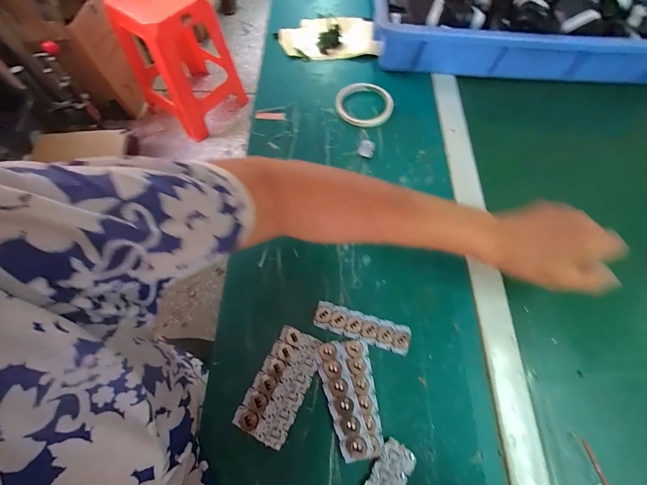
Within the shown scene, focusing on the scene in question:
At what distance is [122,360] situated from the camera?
0.201m

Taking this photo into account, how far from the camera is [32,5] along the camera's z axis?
43.31 inches

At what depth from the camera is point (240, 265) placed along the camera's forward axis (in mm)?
372

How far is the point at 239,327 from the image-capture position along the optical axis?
0.345m

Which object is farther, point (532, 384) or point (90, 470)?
point (532, 384)

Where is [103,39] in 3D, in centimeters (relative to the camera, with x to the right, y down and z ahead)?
(-88.6, -81.7, 121.0)

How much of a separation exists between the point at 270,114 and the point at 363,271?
0.300 m

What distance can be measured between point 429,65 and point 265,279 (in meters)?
0.447

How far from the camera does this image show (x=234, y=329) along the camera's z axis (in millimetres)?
343

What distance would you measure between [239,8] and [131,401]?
2.475 meters

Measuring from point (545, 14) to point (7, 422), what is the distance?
28.33 inches

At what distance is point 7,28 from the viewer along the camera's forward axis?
1030 mm

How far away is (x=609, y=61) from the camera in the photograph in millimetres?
491

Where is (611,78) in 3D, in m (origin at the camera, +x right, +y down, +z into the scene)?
(0.508, -0.290, 0.530)

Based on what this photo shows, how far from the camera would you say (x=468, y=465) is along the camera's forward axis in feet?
0.946

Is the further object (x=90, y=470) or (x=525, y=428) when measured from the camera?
(x=525, y=428)

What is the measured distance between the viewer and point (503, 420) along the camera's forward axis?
1.005 ft

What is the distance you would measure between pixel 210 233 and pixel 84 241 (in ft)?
0.244

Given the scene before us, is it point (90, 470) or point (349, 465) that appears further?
point (349, 465)

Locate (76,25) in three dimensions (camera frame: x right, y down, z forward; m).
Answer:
(-0.955, -0.839, 1.161)

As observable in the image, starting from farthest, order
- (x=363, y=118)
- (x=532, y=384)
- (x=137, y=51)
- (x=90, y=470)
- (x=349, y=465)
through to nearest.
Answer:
(x=137, y=51) → (x=363, y=118) → (x=532, y=384) → (x=349, y=465) → (x=90, y=470)

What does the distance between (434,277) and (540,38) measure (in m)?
0.415

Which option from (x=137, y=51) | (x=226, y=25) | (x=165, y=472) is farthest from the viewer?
(x=226, y=25)
